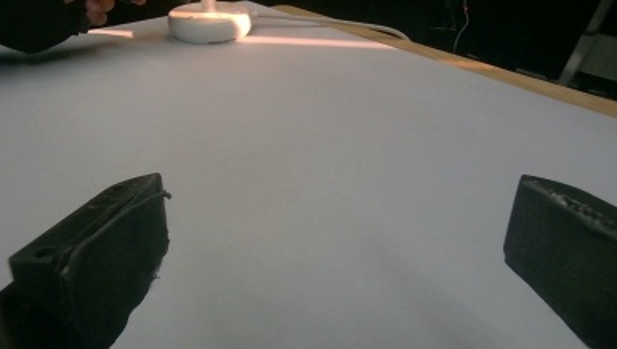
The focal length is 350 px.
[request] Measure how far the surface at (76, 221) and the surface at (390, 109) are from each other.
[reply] The distance is about 0.304 m.
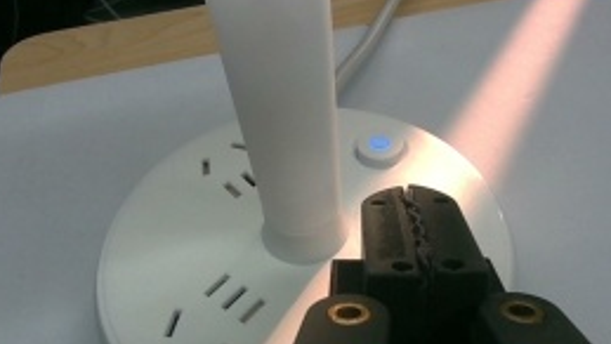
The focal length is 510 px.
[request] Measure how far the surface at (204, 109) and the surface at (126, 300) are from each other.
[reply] The distance is about 0.120 m.
